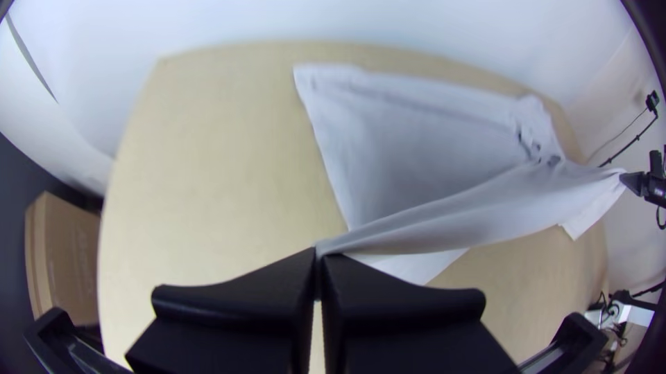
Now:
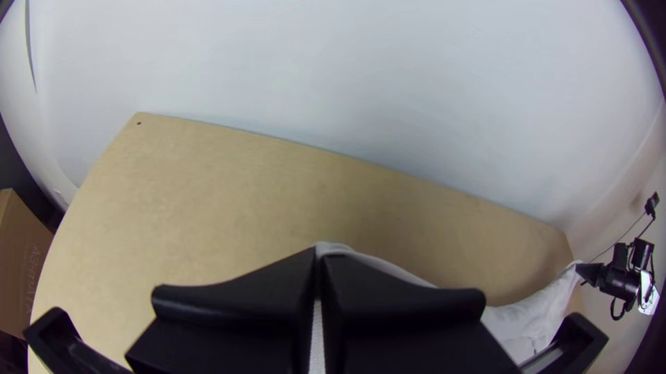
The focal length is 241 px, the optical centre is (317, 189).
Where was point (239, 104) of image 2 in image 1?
[242, 21]
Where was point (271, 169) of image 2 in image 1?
[277, 53]
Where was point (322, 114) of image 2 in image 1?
[305, 12]
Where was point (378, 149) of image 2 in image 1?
[354, 28]
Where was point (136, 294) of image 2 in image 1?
[196, 149]
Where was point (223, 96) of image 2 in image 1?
[228, 19]
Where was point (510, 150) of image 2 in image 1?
[470, 17]
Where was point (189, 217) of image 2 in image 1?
[226, 92]
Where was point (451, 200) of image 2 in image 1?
[425, 58]
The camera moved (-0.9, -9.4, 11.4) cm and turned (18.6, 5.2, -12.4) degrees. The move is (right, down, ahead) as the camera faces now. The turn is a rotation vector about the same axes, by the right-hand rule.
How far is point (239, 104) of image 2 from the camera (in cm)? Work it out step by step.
In image 1: (242, 21)
Lens distortion: too large to triangulate
Depth by eye: about 30.1 cm
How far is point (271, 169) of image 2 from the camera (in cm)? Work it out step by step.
In image 1: (277, 53)
Lens distortion: too large to triangulate
Depth by eye: about 29.1 cm
